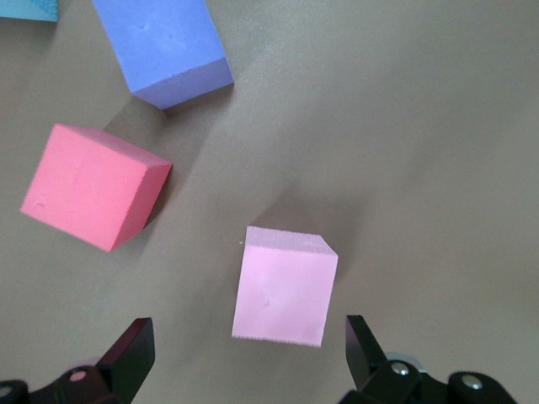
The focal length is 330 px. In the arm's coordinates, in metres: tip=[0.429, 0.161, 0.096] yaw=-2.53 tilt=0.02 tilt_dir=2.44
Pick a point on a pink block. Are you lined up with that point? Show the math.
Pink block: at (289, 268)
Spot straight below the gripper: (253, 287)
Gap right in the image ≈ 0.023 m
Gap up in the image ≈ 0.012 m
Image right, in the arm's axes = (cos(yaw), sin(yaw)) = (cos(-2.53), sin(-2.53)) = (-0.819, -0.574)
Image up, in the arm's axes = (-sin(yaw), cos(yaw)) = (0.574, -0.819)
Move = gap right × image right + gap up × image up = 0.023 × (-0.819, -0.574) + 0.012 × (0.574, -0.819) = (-0.012, -0.023) m
New position = tip + move = (0.429, 0.161) + (-0.012, -0.023) = (0.417, 0.138) m
Distance to move = √((-0.012)² + (-0.023)²) = 0.026 m
Lined up (within 0.02 m)? 0.026 ≥ 0.02, so no
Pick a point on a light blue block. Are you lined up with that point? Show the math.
Light blue block: at (165, 41)
Spot straight below the gripper: (253, 287)
Gap right in the image ≈ -0.047 m
Gap up in the image ≈ 0.148 m
Image right, in the arm's axes = (cos(yaw), sin(yaw)) = (cos(-2.53), sin(-2.53)) = (-0.819, -0.574)
Image up, in the arm's axes = (-sin(yaw), cos(yaw)) = (0.574, -0.819)
Move = gap right × image right + gap up × image up = -0.047 × (-0.819, -0.574) + 0.148 × (0.574, -0.819) = (0.123, -0.094) m
New position = tip + move = (0.429, 0.161) + (0.123, -0.094) = (0.552, 0.067) m
Distance to move = √(0.123² + (-0.094)²) = 0.155 m
Lined up (within 0.02 m)? 0.155 ≥ 0.02, so no
